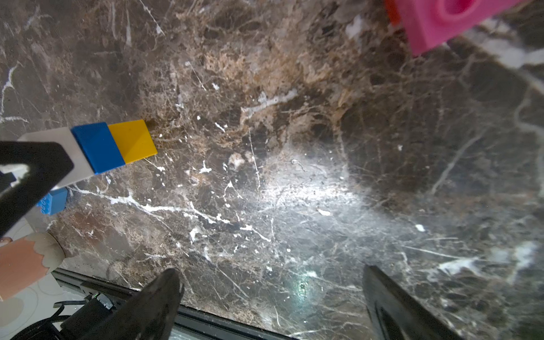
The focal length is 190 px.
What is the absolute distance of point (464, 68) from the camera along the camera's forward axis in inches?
3.41

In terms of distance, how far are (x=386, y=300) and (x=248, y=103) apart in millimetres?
125

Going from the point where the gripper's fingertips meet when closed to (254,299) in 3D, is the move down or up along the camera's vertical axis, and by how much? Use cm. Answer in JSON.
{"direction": "down", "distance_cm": 8.3}

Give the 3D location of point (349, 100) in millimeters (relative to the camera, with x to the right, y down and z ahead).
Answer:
(45, -37, 109)

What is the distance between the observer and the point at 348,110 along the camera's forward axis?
111 mm

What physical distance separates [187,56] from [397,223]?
0.180 m

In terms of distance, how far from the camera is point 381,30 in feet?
0.307

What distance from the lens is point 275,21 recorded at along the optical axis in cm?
11.0

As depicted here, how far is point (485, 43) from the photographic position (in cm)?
8.2

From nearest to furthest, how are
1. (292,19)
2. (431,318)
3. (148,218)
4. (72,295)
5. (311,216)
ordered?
(431,318), (292,19), (311,216), (148,218), (72,295)

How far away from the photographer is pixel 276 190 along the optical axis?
149 mm

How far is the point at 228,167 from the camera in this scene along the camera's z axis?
16.0 cm

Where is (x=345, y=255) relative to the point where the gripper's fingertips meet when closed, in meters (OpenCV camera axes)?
(0.056, 0.010, 0.049)

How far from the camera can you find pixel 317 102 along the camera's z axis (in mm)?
116

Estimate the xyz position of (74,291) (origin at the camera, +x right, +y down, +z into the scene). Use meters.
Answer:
(-0.504, 0.292, 0.488)

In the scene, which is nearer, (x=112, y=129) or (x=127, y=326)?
(x=127, y=326)

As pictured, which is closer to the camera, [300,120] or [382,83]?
[382,83]

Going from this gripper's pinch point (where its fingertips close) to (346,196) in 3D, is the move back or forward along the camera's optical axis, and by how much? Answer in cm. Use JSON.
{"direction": "forward", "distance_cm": 3.3}

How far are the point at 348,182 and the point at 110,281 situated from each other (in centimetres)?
48.1

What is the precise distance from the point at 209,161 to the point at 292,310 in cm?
15.8

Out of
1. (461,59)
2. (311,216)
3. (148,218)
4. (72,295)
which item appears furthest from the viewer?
(72,295)

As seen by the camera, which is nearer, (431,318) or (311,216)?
(431,318)

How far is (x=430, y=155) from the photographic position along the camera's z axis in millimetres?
103

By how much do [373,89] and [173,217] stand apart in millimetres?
218

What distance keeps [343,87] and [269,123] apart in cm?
5.0

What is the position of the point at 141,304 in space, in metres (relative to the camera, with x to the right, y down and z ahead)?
(-0.048, 0.047, 0.070)

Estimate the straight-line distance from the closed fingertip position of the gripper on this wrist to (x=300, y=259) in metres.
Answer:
0.075
